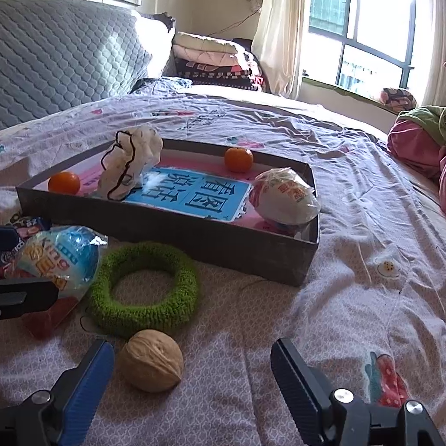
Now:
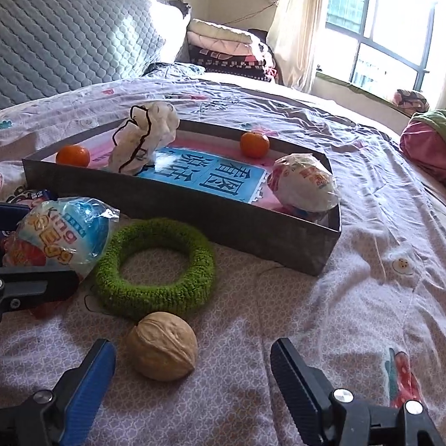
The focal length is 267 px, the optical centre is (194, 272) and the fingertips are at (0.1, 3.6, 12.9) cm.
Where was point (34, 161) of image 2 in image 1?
[27, 189]
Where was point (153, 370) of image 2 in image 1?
[143, 383]
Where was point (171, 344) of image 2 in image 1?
[157, 359]
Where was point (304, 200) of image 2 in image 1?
[283, 214]
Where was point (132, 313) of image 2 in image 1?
[123, 331]
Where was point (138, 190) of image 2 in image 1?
[125, 214]
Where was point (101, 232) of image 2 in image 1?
[92, 258]
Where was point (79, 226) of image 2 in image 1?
[71, 254]
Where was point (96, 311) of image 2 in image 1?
[91, 331]
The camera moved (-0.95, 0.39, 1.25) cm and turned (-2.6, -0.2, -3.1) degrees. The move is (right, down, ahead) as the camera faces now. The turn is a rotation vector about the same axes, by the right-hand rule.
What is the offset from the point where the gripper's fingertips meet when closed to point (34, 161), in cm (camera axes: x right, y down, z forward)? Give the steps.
In image 1: (27, 189)
Lens distortion: too large to triangulate
Estimated depth ≈ 21.2 cm
Right of the camera ≈ -15.8 cm
Down from the camera ≈ -11.0 cm
Offset = (right, down, depth) - fingertips = (-15.8, -11.0, 21.2) - (0.1, 3.6, 12.9) = (-15.9, -14.6, 8.3) cm
Between the fingers? no
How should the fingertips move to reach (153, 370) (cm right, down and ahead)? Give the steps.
In image 1: (143, 383)
Lens distortion: too large to triangulate
Estimated depth ≈ 11.2 cm
Right of the camera ≈ -1.8 cm
Down from the camera ≈ 4.4 cm
Offset = (right, down, depth) - fingertips = (-1.8, 4.4, 11.2) - (0.1, 3.6, 12.9) = (-1.9, 0.8, -1.7) cm
Between the fingers? yes
